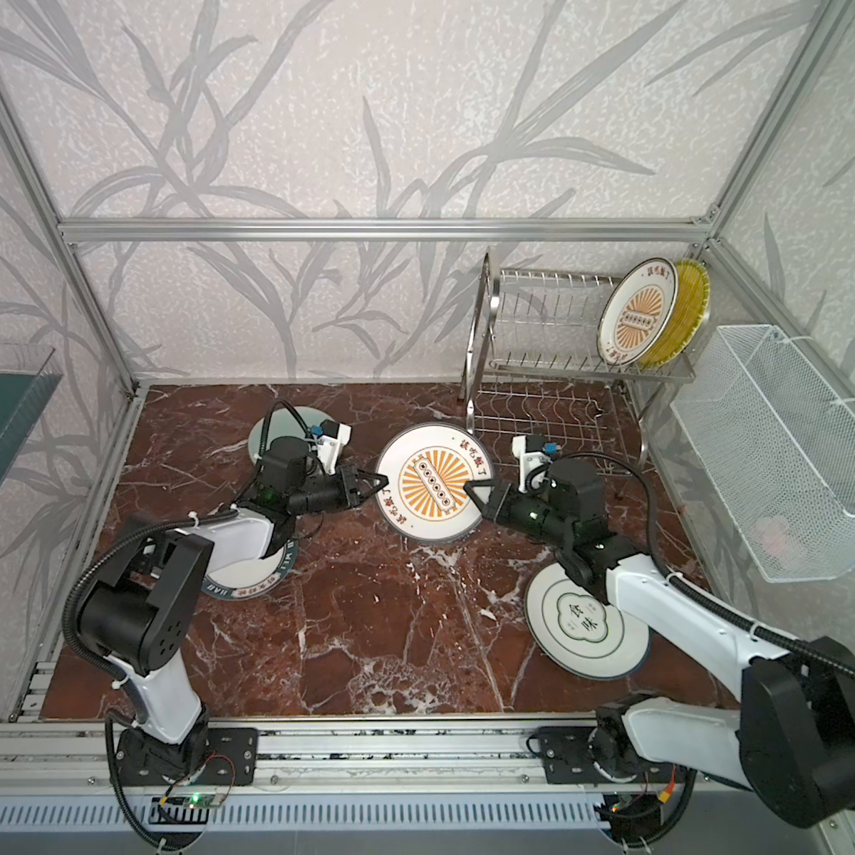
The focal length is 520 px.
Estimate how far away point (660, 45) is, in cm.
77.3
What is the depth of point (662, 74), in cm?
80.5
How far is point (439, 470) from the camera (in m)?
0.869
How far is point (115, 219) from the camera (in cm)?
96.3
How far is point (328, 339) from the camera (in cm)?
119.7
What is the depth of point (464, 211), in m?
0.969
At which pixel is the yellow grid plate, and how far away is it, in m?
(694, 288), 0.807 m
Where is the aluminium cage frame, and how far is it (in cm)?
(69, 231), 96.1 cm
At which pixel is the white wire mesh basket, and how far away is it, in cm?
(829, 508), 61.2 cm
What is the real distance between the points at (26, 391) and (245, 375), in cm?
59.3
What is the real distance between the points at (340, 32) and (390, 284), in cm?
44.1
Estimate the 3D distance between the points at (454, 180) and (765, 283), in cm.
54.7
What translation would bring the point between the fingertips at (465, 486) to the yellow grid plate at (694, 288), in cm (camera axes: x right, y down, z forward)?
34.2, -31.0, -4.7
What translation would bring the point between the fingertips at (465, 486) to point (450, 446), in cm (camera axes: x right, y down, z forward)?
-2.1, -6.5, 2.1
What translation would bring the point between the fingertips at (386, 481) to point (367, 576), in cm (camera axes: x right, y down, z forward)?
-3.1, 17.5, 5.4
